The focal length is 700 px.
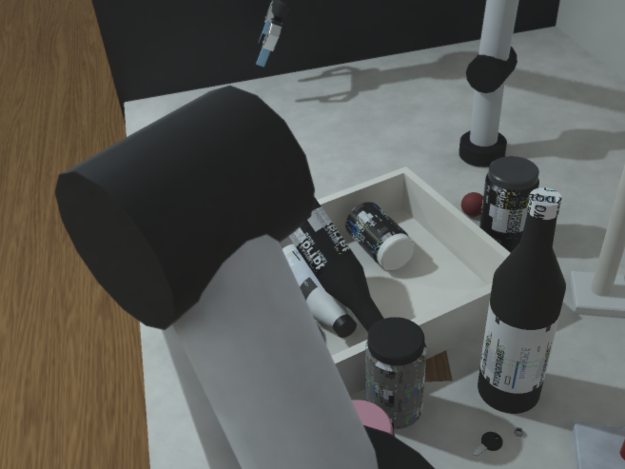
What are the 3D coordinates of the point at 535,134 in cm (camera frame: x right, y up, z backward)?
(41.7, 18.7, -133.8)

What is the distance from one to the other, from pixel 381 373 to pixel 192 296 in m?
0.49

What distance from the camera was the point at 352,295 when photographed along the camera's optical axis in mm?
925

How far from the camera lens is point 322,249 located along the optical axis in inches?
36.34

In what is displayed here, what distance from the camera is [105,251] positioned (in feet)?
1.16

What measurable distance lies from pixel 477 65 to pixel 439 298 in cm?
40.2

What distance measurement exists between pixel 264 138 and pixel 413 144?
1.01 metres

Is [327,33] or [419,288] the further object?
[327,33]

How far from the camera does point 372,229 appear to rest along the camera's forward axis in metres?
1.05

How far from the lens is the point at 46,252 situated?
8.388ft

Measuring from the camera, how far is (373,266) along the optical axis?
1077 millimetres

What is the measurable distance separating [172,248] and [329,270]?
2.008 feet

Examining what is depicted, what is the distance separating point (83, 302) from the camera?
233.8 cm

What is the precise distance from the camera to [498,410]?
0.87 m

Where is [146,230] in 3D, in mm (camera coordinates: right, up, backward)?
(-74, 2, -311)

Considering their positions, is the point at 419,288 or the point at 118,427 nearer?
the point at 419,288
